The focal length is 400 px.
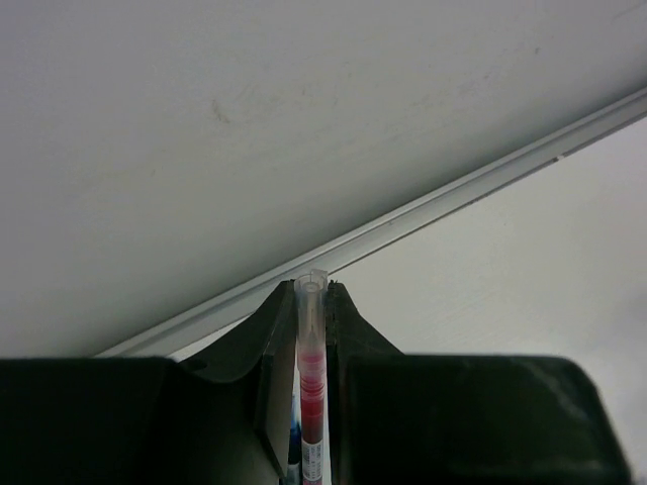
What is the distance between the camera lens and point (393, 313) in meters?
0.44

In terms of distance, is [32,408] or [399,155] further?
[399,155]

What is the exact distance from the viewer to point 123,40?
0.826ft

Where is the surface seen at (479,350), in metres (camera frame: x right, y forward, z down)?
(0.159, 0.412, 0.112)

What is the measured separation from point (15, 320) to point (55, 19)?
287 millimetres

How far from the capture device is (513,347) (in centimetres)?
41.2

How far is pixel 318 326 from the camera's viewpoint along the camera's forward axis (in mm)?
137

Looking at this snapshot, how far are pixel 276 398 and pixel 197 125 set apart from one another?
28.4 centimetres

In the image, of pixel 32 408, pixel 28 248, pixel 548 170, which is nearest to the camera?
pixel 32 408

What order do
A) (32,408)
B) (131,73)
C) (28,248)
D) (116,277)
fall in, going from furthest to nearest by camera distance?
1. (116,277)
2. (28,248)
3. (131,73)
4. (32,408)

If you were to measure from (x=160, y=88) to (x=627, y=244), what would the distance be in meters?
0.54

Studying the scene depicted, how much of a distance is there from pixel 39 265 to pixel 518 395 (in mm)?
410

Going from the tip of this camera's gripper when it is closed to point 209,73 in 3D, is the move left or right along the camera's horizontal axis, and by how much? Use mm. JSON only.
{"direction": "left", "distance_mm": 81}

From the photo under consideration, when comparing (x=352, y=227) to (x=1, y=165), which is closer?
(x=1, y=165)

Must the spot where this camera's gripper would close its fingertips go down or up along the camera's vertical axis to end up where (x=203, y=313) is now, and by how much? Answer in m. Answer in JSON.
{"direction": "down", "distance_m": 0.065}

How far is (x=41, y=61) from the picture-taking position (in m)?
0.24

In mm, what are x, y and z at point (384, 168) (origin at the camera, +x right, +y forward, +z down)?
(71, 493, -93)

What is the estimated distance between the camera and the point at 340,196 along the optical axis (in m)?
0.49

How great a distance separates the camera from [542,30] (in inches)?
17.79

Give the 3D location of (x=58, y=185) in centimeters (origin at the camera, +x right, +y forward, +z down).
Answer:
(-20.5, 29.9, -4.4)

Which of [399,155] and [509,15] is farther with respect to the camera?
[399,155]

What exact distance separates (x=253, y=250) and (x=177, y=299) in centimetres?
10.8

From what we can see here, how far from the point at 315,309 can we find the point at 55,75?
0.780ft

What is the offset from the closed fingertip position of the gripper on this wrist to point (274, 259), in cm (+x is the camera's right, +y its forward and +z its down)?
(-6.1, 36.3, 0.3)

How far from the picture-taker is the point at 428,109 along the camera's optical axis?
0.45m

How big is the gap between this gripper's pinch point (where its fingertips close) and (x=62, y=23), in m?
0.22

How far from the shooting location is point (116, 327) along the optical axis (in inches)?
17.88
